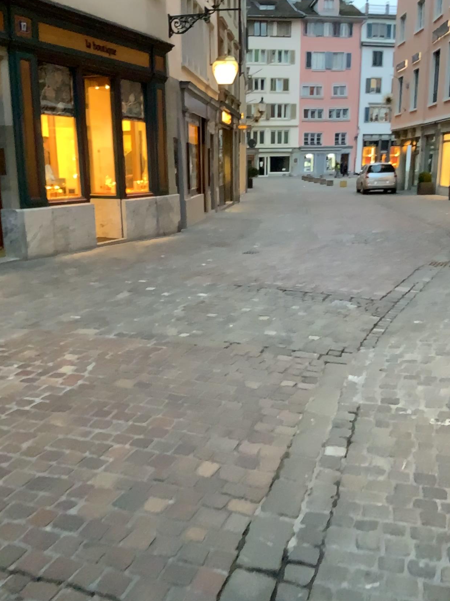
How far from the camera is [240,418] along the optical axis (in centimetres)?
302

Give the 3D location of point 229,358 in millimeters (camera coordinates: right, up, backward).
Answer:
(32, -396, -3958)

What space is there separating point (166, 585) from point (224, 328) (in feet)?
9.66

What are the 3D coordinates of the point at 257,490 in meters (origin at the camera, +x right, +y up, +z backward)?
(0.13, -0.77, -2.35)

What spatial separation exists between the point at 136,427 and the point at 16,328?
221cm

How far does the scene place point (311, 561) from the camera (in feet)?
6.33

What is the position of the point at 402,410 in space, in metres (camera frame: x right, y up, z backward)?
(0.96, -0.60, -3.13)

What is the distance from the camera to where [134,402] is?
3207 mm

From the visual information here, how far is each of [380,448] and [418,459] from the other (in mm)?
184

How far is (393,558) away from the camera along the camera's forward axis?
1926 mm

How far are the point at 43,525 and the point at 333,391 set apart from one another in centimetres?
188

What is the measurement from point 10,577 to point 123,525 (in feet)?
1.35

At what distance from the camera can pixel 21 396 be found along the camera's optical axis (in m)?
3.29

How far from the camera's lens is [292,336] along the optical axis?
4.52 metres

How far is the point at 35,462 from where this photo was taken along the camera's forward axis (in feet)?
8.34

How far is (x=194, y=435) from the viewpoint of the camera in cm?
283

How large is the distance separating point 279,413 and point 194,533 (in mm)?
1136

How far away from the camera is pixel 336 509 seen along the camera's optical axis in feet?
7.29
